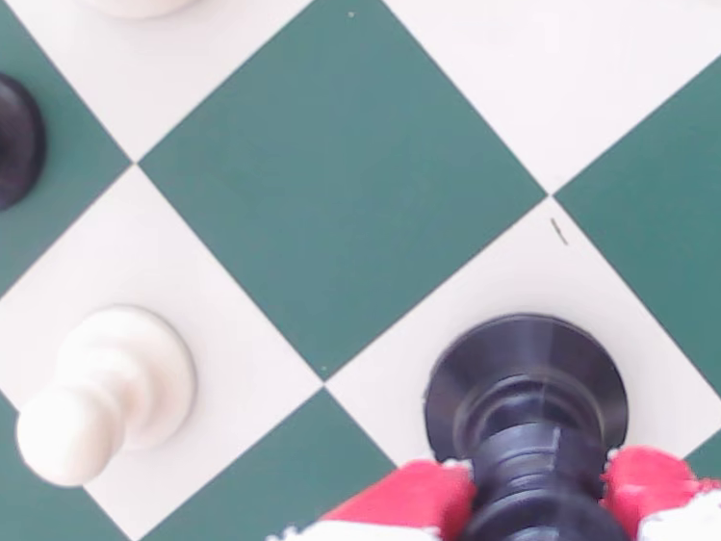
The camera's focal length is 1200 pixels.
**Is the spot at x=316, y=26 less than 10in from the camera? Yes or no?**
yes

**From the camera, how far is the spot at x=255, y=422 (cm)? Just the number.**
14.7

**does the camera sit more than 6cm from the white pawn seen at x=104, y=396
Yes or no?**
yes

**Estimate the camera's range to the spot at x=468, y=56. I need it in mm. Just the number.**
136

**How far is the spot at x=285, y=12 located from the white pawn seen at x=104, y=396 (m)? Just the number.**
0.049

